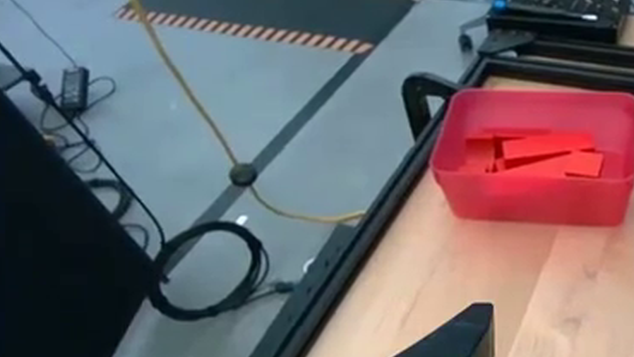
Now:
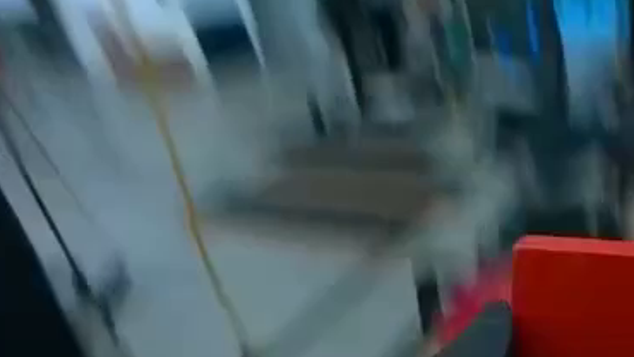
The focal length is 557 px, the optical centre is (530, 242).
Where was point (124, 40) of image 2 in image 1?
out of view
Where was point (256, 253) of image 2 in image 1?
[226, 50]
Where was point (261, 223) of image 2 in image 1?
[225, 16]
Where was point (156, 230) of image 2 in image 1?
[110, 25]
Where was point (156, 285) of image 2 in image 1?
[127, 89]
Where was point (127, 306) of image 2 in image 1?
[102, 112]
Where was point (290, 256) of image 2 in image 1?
[263, 53]
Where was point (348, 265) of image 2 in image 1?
[327, 62]
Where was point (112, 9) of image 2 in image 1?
out of view
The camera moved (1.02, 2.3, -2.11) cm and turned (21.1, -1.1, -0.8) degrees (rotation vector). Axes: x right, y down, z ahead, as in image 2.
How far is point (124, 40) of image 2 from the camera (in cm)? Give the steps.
Match in image 1: out of view, so can't triangulate
Estimated depth ≈ 442.7 cm
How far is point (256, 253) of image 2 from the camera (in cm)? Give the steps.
Match in image 1: (226, 50)
Lens distortion: small
With the camera's turn undone = (226, 50) rotated by (-21.1, 1.1, 0.8) degrees = (257, 259)
Disparity in y = 259 - 253 = 6 px, too small to triangulate
Estimated depth ≈ 266.8 cm
